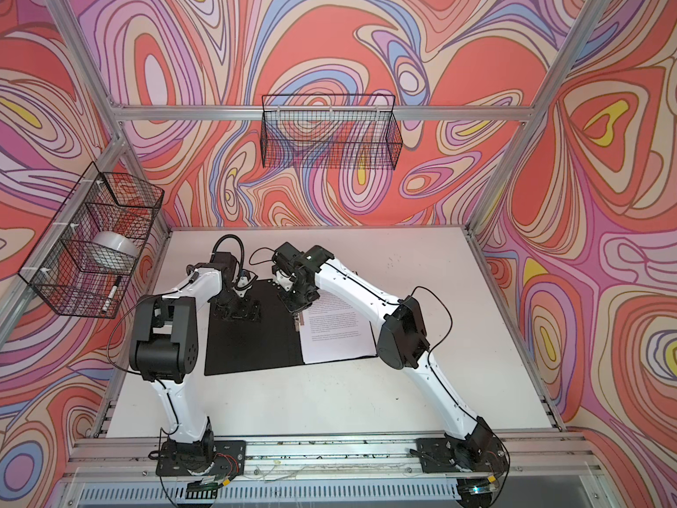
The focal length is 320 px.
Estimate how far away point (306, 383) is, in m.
0.868
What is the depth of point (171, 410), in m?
0.574
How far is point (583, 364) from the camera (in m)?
0.774
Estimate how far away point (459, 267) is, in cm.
112.5
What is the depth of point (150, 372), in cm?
52.4
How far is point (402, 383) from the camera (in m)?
0.873
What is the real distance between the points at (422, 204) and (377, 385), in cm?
69.0
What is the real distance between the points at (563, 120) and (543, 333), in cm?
58.3
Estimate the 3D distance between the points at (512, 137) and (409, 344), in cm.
80.0
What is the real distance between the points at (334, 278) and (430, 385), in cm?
28.4
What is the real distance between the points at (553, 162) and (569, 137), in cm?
6.8
